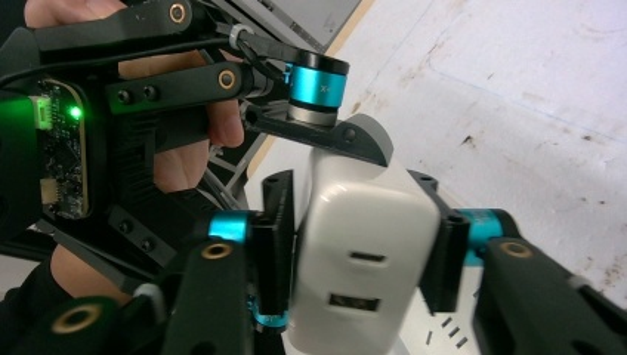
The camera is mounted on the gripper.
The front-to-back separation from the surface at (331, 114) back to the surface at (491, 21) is 21.2 centimetres.
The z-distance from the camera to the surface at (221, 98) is 7.9 centimetres.
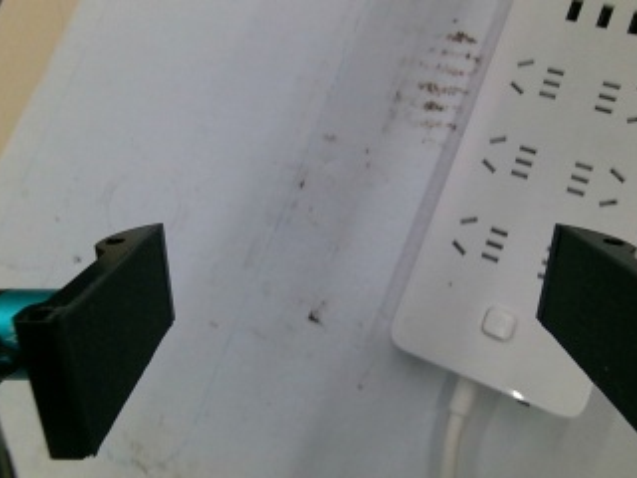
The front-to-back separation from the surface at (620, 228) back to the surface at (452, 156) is 4.8 centimetres.
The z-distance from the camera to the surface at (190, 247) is 25.6 centimetres.
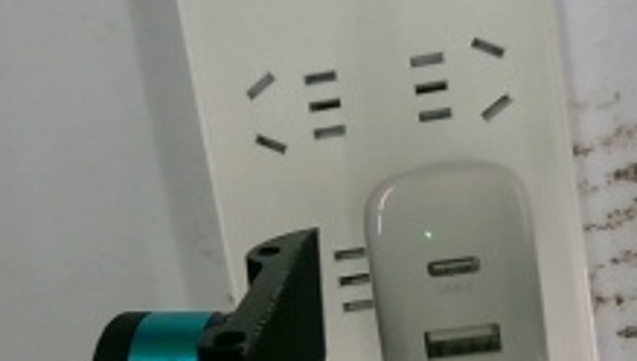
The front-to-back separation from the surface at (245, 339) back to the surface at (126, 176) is 12.1 centimetres.
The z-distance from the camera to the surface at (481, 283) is 13.9 centimetres.
